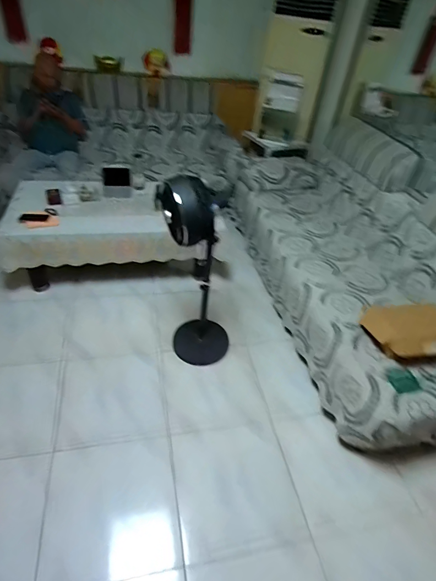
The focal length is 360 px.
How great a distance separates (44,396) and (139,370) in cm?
49.3

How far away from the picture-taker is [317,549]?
1461 mm

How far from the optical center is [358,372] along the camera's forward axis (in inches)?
65.39

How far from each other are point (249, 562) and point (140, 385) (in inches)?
37.78

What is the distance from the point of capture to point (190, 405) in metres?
1.91

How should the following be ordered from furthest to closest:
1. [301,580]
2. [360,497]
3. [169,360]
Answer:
1. [169,360]
2. [360,497]
3. [301,580]

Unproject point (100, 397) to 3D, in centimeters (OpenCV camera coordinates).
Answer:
(-62.2, 56.6, 188.4)

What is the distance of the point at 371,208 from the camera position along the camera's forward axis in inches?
102.28

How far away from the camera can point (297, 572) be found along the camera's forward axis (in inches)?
58.30

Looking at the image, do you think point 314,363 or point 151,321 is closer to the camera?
point 314,363

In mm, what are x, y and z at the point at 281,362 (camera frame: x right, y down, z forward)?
(366, 417, 2068)

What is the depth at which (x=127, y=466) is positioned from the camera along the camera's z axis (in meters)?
1.72

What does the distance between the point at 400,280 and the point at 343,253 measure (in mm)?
381

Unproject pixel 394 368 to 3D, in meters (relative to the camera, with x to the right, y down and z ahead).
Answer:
(0.810, 0.357, 1.630)

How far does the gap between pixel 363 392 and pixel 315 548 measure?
0.66 metres

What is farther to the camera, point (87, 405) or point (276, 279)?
point (276, 279)

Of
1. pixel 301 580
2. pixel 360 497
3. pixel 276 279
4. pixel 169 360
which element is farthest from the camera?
pixel 276 279

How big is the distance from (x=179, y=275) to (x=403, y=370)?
5.116ft

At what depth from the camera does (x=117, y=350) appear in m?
2.10

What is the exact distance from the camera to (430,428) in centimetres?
159.6

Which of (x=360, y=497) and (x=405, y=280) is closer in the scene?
(x=360, y=497)

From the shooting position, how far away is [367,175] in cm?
259.0

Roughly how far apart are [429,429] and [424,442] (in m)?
0.10
